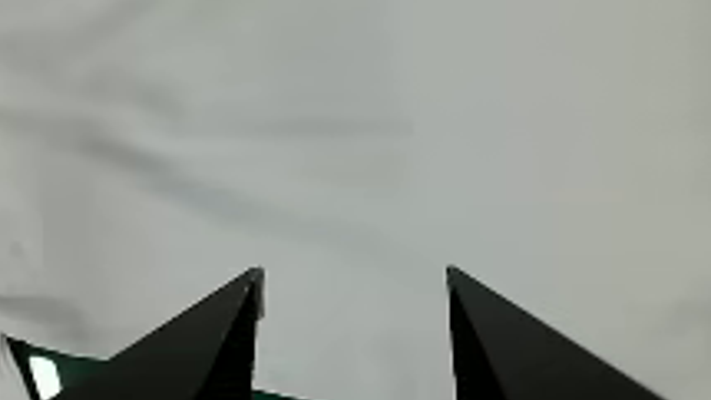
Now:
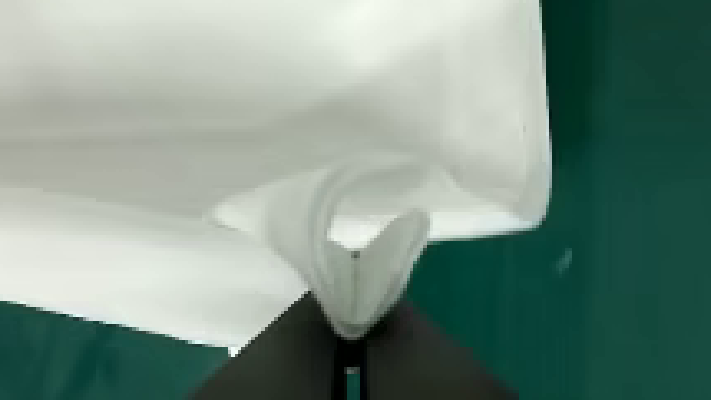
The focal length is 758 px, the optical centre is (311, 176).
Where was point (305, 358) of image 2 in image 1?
on the gripper
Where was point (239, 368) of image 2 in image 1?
on the gripper
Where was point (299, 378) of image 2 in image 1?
on the gripper
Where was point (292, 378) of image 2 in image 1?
on the gripper
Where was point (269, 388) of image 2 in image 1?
on the gripper
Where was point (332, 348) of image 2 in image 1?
on the gripper
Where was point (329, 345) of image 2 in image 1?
on the gripper
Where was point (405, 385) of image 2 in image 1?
on the gripper
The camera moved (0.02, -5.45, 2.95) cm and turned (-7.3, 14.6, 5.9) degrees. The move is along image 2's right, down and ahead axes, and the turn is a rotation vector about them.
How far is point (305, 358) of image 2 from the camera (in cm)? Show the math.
In image 1: it moves with the camera, so can't triangulate
Depth ~ 11.9 cm
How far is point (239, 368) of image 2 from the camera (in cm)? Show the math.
In image 1: it moves with the camera, so can't triangulate
Depth ~ 11.6 cm
